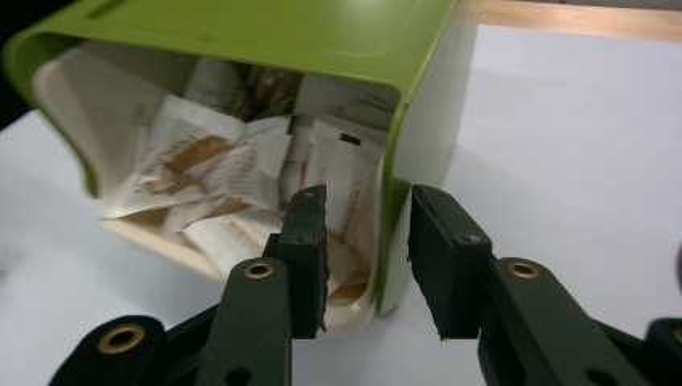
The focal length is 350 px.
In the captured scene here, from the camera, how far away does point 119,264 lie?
0.214m

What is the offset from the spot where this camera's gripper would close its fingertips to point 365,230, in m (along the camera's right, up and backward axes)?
(0.001, -0.008, -0.022)

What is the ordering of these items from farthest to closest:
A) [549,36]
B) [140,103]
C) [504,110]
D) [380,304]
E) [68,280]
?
[549,36] > [504,110] > [68,280] > [140,103] > [380,304]

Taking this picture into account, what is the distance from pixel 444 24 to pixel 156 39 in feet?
0.277

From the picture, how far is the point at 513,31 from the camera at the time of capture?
0.308m

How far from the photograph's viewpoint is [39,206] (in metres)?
0.252

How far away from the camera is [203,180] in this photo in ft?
0.488

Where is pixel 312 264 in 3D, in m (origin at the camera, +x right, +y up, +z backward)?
(-0.006, -0.015, -0.073)

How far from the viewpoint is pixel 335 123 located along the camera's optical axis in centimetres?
14.8

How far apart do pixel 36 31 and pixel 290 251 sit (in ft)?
0.415

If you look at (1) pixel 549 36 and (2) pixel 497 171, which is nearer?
(2) pixel 497 171

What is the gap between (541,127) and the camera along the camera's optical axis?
236mm

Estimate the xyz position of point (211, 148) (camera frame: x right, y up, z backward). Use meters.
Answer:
(-0.057, 0.019, -0.153)

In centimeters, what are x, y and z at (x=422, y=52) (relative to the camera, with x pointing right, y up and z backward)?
(2.0, 3.4, -8.4)

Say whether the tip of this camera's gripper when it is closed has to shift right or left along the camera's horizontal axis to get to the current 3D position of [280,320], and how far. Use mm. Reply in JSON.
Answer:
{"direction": "left", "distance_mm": 18}

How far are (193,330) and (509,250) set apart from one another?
0.170m

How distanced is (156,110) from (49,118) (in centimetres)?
4.5

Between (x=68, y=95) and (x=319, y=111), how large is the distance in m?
0.096

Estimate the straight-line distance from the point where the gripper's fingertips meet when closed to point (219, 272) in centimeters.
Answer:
5.9

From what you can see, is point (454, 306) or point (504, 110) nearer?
point (454, 306)

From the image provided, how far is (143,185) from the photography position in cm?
14.8

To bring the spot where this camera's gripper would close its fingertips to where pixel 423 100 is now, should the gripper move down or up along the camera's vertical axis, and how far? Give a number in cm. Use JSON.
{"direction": "up", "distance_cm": 2.8}

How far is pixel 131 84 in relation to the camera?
6.00 inches

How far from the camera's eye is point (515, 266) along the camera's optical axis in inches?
2.78

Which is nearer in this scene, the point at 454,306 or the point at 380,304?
the point at 454,306

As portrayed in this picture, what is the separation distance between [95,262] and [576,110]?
334mm

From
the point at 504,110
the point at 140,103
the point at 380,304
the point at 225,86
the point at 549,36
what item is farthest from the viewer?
the point at 549,36
